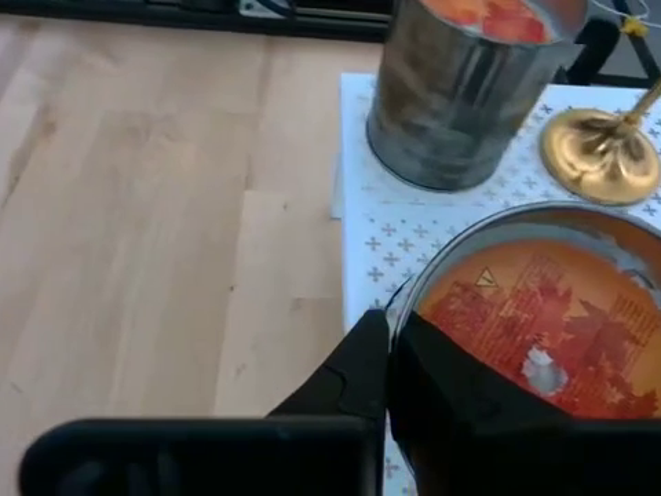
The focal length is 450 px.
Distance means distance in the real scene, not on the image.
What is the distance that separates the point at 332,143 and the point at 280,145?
0.158ft

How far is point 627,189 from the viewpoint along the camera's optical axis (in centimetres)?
22.0

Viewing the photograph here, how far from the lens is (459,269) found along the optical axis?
12.3cm

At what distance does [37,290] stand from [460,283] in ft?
1.067

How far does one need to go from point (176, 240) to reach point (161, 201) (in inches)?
1.59

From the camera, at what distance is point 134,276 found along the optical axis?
33.9cm

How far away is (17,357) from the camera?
305 millimetres

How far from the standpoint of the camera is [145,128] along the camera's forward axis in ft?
1.347

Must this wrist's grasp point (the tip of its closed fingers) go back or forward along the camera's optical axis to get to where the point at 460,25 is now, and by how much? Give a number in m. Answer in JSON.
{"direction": "forward", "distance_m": 0.048}

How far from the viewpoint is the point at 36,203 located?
1.198 ft

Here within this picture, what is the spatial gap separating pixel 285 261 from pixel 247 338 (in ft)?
0.222

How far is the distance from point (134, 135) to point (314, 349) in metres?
0.255

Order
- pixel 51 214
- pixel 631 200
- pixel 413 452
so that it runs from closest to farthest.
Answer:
pixel 413 452, pixel 631 200, pixel 51 214

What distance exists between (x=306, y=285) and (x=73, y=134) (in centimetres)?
25.5

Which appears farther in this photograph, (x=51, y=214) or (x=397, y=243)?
(x=51, y=214)

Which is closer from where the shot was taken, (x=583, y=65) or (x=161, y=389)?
(x=161, y=389)

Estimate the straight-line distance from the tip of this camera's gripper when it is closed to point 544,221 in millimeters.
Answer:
57

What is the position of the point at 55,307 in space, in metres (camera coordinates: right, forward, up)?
(-0.197, 0.324, -0.043)

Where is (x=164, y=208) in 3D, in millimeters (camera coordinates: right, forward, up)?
(-136, 370, 32)

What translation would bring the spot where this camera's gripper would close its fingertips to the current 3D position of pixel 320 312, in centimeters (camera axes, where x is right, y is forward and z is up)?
(-2.1, 22.5, -2.9)

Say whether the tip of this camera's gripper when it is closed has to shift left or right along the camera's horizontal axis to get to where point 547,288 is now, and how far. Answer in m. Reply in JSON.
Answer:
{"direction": "right", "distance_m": 0.048}

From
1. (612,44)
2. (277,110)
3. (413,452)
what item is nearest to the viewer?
(413,452)

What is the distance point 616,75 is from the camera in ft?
5.818

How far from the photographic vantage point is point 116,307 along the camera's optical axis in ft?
1.071

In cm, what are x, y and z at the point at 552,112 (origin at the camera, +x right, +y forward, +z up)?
(13.0, 25.7, 7.9)

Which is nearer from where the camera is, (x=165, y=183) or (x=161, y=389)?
(x=161, y=389)

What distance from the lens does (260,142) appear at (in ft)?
1.347
